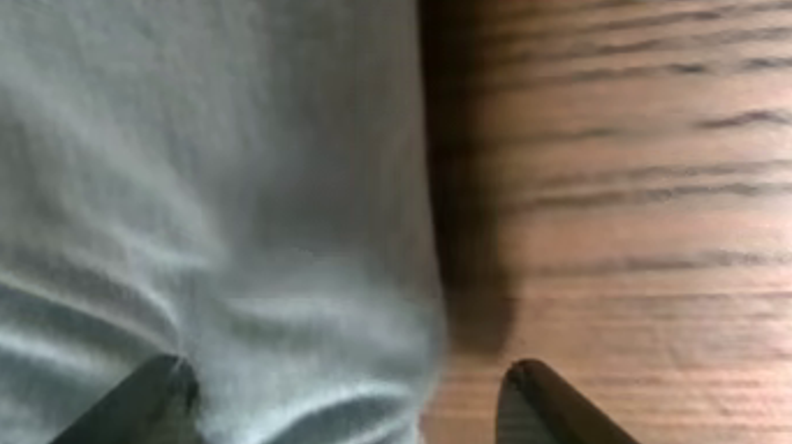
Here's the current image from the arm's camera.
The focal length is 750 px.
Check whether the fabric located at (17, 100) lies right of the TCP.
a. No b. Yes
a.
